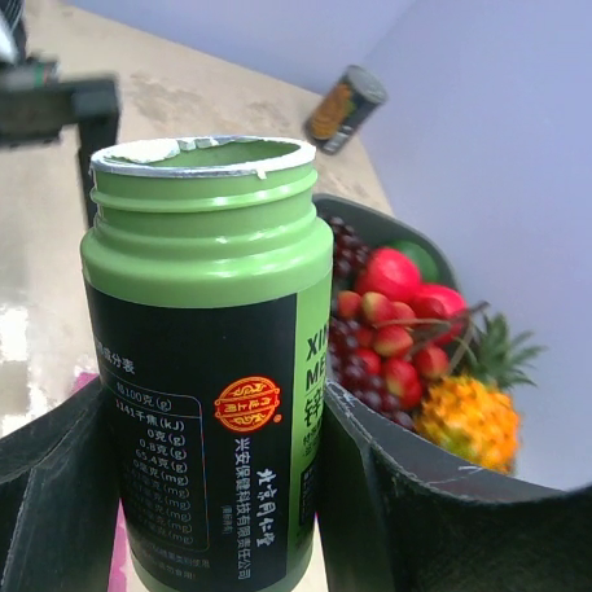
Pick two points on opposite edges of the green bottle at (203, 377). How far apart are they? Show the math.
Actual size ~ 4.5 cm
Opposite edges: (101, 377), (324, 377)
Size in pixels = 324 - 101 = 223 px
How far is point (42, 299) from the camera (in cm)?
43.9
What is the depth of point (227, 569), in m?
0.109
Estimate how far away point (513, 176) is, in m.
0.650
